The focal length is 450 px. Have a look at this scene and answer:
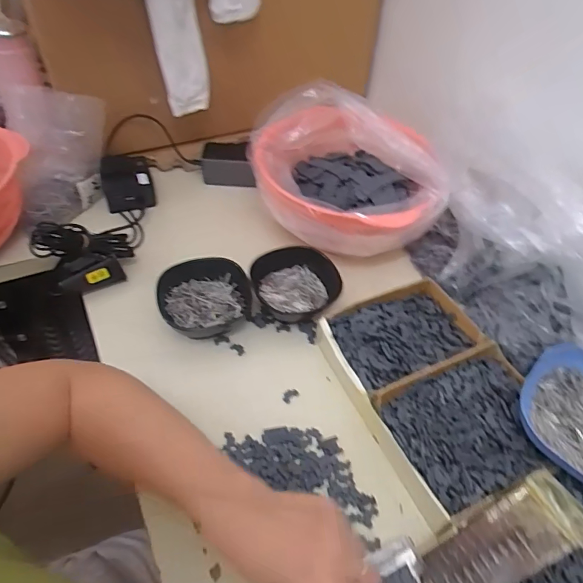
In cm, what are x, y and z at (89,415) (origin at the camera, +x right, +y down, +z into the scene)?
(-15.9, 9.7, 35.1)

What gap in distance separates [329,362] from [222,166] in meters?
0.365

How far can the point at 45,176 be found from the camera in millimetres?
618

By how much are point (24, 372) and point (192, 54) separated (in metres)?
0.505

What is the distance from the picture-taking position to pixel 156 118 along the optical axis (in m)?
0.704

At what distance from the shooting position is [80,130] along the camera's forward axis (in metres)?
0.598

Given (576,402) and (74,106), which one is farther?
(74,106)

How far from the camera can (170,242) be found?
71.0cm

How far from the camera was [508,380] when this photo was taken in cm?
47.6

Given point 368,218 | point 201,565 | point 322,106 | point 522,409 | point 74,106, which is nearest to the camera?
point 201,565

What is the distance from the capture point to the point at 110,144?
0.704 meters

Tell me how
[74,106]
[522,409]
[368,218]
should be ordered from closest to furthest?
[522,409]
[368,218]
[74,106]

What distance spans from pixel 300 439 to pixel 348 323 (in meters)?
0.142

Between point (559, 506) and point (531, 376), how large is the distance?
0.456 ft

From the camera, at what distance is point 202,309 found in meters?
0.525

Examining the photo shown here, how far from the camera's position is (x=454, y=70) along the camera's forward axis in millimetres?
604

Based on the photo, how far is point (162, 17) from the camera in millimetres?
607

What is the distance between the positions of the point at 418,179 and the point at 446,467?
14.76 inches

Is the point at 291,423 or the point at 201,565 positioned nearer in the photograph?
the point at 201,565

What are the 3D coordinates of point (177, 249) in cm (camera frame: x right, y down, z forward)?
(-18.2, -6.7, 71.1)

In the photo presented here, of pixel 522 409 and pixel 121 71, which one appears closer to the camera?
pixel 522 409

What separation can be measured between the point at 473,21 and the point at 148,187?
476 mm

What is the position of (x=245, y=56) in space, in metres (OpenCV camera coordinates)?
(-0.098, -0.504, 0.960)
